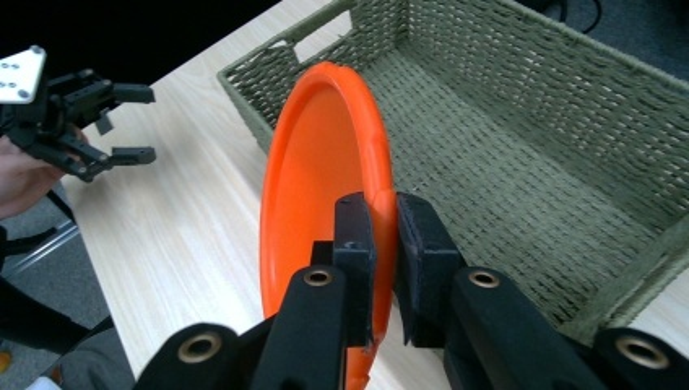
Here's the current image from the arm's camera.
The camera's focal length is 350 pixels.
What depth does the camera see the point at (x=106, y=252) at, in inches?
Its depth is about 16.9 inches.
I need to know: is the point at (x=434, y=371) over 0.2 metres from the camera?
Yes
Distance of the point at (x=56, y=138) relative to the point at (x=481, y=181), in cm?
About 44.6 centimetres, straight-line.
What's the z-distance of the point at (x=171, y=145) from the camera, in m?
It's 0.494 metres away.
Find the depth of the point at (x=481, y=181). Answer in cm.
It's roughly 38.0 centimetres from the lens.
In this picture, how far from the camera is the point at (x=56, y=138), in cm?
It's about 35.9 centimetres away.
